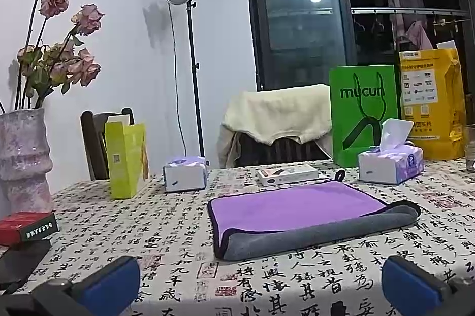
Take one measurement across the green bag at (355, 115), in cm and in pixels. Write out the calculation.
Physical size ≈ 18.5 cm
Endpoints: (332, 117), (399, 114)
Size in pixels = sqrt((399 - 332)^2 + (117 - 114)^2) = 67 px
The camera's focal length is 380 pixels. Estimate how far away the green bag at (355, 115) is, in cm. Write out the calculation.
Depth = focal length * physical size / size in pixels = 380 * 18.5 / 67 = 104.9 cm
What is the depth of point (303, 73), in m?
2.529
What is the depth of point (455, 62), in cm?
93.1
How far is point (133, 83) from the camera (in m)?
1.770
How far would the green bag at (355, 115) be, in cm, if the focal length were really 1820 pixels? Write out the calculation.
Depth = focal length * physical size / size in pixels = 1820 * 18.5 / 67 = 502.5 cm
